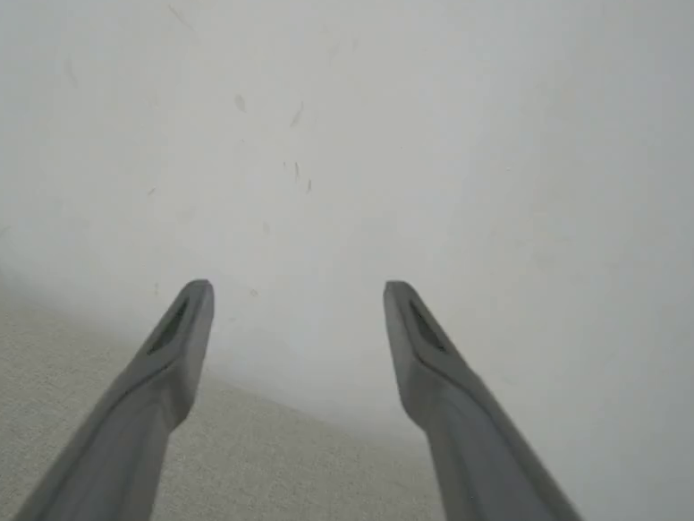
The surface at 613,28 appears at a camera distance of 0.412 m.
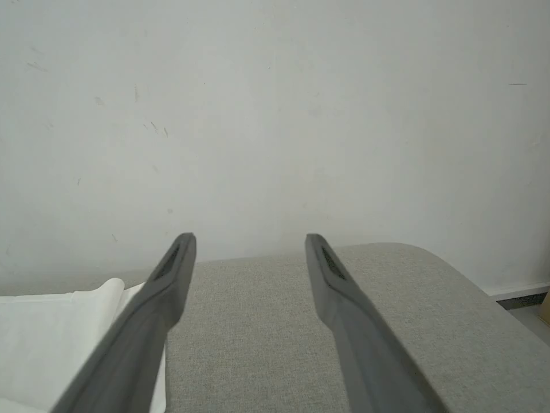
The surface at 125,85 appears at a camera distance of 0.486 m.
